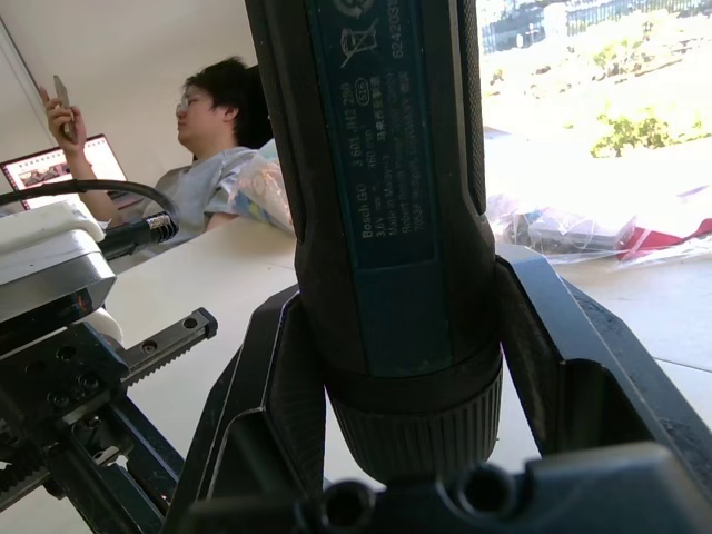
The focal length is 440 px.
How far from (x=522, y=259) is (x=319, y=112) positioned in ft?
0.142

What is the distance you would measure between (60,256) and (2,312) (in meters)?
0.020

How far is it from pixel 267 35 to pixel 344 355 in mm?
52

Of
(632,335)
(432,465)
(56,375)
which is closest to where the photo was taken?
(632,335)

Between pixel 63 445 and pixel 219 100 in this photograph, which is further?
pixel 219 100

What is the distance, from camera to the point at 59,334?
146mm

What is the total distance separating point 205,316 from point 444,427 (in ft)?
0.432

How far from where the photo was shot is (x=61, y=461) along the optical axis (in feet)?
0.461

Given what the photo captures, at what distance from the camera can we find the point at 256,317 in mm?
79

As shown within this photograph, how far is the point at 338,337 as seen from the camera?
7.6 centimetres

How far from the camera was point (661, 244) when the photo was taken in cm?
31.4

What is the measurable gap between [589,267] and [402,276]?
11.81 inches

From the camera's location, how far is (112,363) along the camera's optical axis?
152 millimetres

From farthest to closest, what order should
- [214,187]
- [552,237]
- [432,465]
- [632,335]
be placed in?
[214,187] > [552,237] > [432,465] > [632,335]

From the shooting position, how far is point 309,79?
0.061 m

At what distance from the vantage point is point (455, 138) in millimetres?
64

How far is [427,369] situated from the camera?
77 mm

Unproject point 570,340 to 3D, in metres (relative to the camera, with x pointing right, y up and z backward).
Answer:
(0.029, -0.011, -0.060)

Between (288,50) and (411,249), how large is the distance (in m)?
0.034

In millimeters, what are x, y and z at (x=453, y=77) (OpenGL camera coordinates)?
(13, 26, -62)

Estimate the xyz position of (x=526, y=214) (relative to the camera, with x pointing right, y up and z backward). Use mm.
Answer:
(133, 39, -345)

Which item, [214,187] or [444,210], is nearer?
[444,210]
